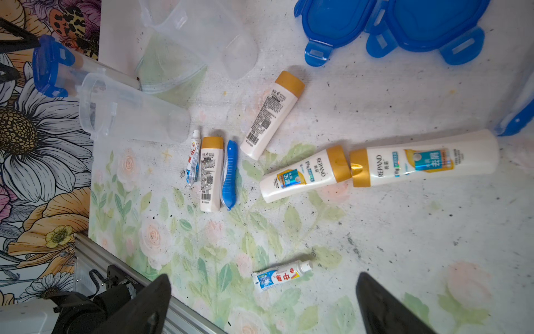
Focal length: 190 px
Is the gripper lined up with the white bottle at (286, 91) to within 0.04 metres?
No
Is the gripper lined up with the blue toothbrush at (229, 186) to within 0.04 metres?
No
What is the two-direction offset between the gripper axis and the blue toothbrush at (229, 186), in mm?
Left 57 millimetres, down 67 millimetres
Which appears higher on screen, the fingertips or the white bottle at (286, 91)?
The white bottle at (286, 91)
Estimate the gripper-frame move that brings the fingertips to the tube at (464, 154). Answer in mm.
Right 187 millimetres, up 26 millimetres, forward 102 millimetres
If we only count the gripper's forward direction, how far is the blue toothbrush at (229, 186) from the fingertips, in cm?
20.6 centimetres
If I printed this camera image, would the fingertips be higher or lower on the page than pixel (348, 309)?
Higher
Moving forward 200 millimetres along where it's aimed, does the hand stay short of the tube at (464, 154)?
No
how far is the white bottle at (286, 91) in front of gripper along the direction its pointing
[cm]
21.0 centimetres
